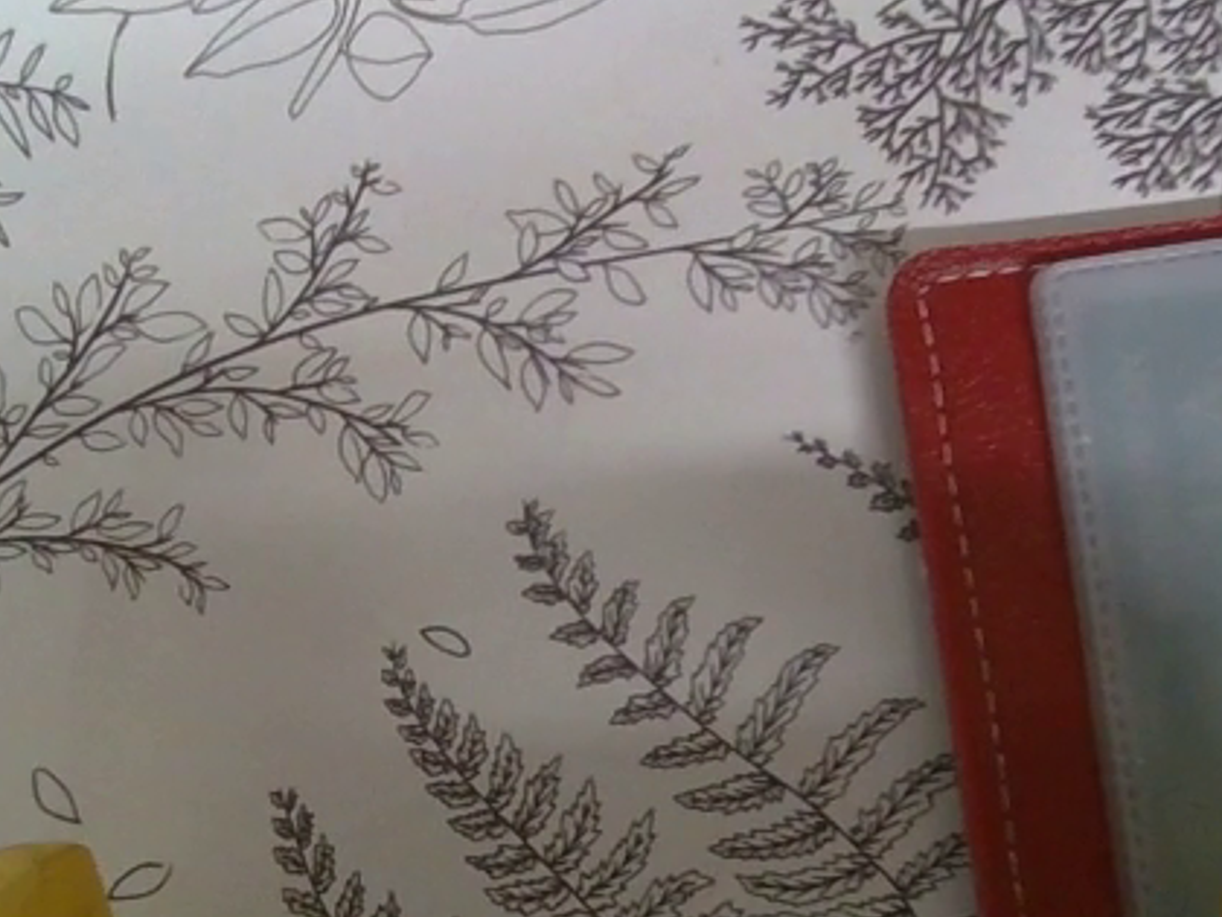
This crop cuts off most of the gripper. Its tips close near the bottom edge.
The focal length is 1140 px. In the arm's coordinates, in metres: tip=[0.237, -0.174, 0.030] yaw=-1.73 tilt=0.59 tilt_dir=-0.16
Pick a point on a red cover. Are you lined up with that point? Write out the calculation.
Red cover: pixel (970, 382)
Where the gripper would land: (667, 848)
Error right in the image ≈ 0.031 m
Error up in the image ≈ 0.046 m
Image right, in the arm's axes = (cos(yaw), sin(yaw)) = (cos(-1.73), sin(-1.73)) = (-0.159, -0.987)
Image up, in the arm's axes = (-sin(yaw), cos(yaw)) = (0.987, -0.159)
Move = error right · image right + error up · image up = 0.031 · (-0.159, -0.987) + 0.046 · (0.987, -0.159) = (0.040, -0.038) m
New position = tip + move = (0.237, -0.174) + (0.040, -0.038) = (0.277, -0.212) m
Distance to move = √(0.040² + (-0.038)²) = 0.055 m
Lined up (within 0.02 m)? 0.055 ≥ 0.02, so no
